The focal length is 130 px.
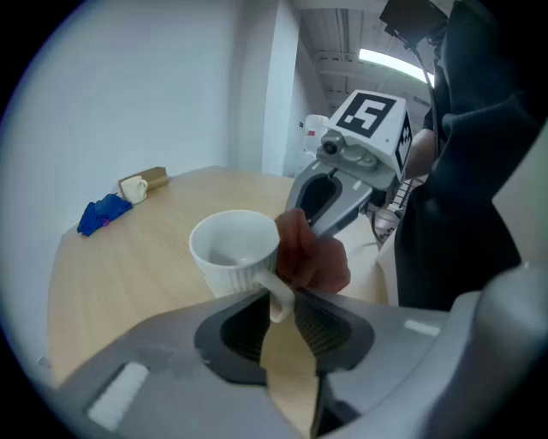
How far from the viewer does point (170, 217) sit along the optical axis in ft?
0.894

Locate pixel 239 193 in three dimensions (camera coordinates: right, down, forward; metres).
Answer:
(-0.126, -0.095, 0.431)

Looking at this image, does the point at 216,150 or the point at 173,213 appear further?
the point at 216,150

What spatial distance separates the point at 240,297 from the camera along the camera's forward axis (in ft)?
0.287

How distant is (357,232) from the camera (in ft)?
1.061

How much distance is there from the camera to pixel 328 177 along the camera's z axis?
13.7 centimetres

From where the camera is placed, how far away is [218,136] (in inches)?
30.94

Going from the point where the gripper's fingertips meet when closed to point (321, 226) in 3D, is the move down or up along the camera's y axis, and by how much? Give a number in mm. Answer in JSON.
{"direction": "up", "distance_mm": 48}

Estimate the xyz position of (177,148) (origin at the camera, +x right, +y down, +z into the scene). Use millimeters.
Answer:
(-554, -407, 571)

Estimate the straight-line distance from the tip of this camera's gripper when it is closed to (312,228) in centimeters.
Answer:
5.5

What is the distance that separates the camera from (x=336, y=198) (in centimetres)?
12.2

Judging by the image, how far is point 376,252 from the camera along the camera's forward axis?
261mm

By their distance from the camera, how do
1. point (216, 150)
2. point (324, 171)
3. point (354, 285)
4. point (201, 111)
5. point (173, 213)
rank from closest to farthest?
point (324, 171), point (354, 285), point (173, 213), point (201, 111), point (216, 150)

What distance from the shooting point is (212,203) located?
35.1cm

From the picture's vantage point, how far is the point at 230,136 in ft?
2.877

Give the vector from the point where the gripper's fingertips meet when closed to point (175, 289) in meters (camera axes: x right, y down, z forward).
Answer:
(-0.151, 0.045, 0.034)

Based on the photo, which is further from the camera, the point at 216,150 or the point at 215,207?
the point at 216,150

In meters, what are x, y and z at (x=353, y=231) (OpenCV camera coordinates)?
(0.216, 0.029, 0.329)

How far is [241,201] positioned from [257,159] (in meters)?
0.834

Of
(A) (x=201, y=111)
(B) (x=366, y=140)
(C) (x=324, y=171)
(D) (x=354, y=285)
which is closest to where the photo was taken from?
(B) (x=366, y=140)

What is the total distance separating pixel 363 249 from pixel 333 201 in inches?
9.06

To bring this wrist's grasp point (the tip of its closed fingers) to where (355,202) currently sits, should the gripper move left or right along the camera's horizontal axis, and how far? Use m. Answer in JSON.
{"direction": "right", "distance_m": 0.067}

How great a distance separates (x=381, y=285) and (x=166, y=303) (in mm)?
350

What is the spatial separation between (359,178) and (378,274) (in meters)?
0.217

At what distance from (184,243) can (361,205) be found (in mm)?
282

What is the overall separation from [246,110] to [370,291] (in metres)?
1.293
